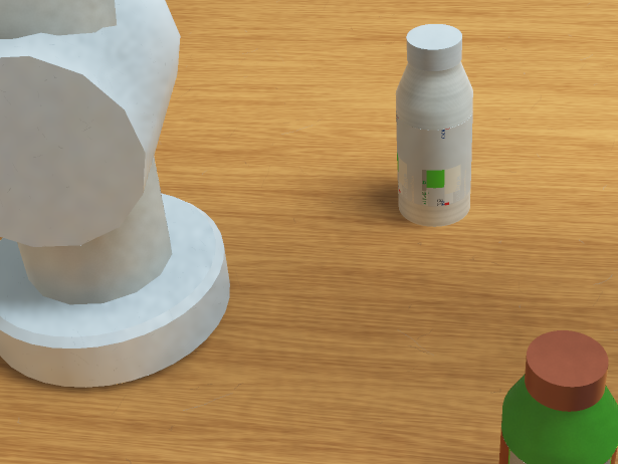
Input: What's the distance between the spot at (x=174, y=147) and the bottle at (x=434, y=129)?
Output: 21 cm
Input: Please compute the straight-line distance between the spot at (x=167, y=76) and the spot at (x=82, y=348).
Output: 14 cm
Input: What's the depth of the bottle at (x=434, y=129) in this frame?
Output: 58 cm
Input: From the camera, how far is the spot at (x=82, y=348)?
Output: 51 cm
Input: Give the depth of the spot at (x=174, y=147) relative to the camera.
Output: 71 cm
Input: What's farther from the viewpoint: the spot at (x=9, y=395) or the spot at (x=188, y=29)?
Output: The spot at (x=188, y=29)
